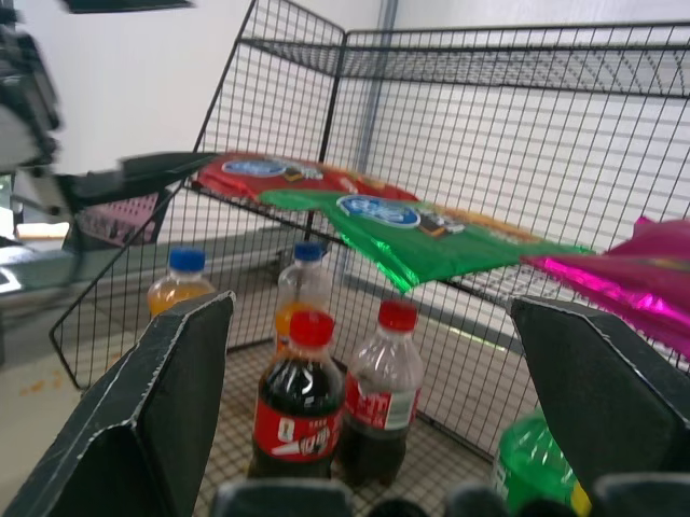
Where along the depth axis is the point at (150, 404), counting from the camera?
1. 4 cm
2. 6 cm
2

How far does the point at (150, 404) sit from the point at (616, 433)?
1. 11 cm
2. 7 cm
2

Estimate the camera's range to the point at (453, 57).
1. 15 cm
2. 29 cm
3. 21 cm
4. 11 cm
2

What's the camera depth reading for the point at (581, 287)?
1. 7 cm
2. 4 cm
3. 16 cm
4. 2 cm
3

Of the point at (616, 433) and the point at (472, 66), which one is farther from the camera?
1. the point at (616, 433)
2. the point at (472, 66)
2

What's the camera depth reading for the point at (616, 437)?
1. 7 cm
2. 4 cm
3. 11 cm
1

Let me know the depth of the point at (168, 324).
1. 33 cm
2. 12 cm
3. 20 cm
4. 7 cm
4

